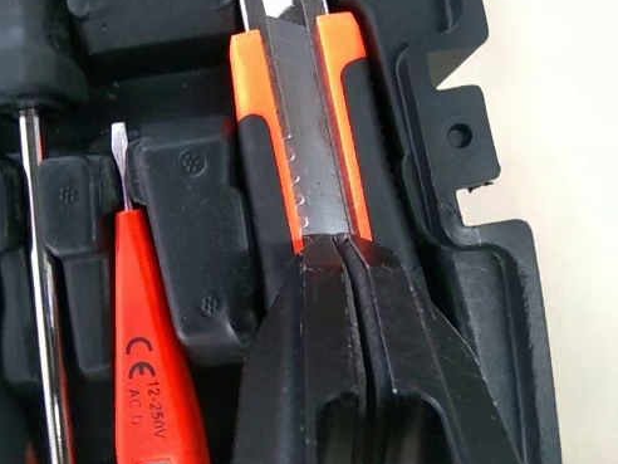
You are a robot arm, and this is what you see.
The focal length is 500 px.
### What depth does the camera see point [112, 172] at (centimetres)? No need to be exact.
10

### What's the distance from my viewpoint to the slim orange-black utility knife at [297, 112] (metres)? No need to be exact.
0.10

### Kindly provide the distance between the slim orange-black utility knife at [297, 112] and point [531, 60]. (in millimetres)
58

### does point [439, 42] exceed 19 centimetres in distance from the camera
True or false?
False

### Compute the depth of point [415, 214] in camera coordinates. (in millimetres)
100

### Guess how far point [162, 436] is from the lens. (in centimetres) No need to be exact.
10

